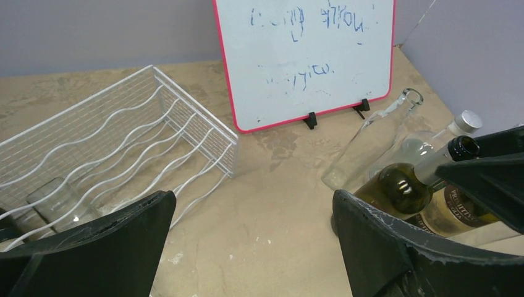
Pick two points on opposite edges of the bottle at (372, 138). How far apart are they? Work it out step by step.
Physical span: about 5.4 cm
Edges: (360, 128), (386, 149)
Apparent span = sqrt((386 - 360)^2 + (149 - 128)^2) = 33 px
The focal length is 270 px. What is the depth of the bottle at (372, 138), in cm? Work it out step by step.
Depth = focal length * physical span / apparent span = 270 * 5.4 / 33 = 44.2 cm
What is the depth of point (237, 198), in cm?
50.2
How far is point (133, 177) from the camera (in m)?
0.484
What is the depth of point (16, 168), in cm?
44.3
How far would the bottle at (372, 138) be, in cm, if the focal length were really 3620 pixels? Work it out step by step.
Depth = focal length * physical span / apparent span = 3620 * 5.4 / 33 = 592.4 cm
